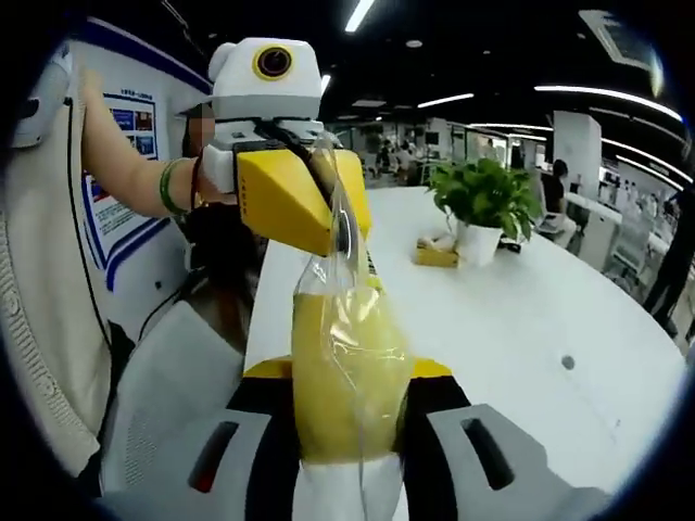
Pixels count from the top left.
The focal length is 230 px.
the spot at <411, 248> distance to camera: 30.3 inches.
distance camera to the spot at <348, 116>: 204.0 inches.
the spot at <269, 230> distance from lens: 2.9 inches.
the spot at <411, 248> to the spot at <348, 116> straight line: 224.9 inches.
